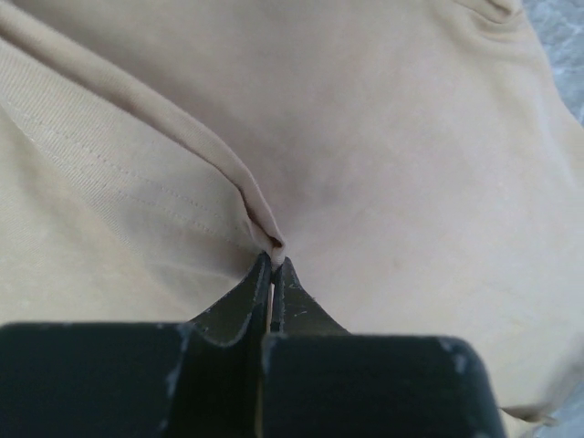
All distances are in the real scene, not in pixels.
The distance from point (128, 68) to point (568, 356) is 45 cm.
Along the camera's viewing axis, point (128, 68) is 13 cm out.
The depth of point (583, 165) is 24 cm.
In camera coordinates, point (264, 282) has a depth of 11 cm.
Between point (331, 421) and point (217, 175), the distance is 13 cm.
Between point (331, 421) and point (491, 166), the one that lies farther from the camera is point (491, 166).
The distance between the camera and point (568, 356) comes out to 36 cm.
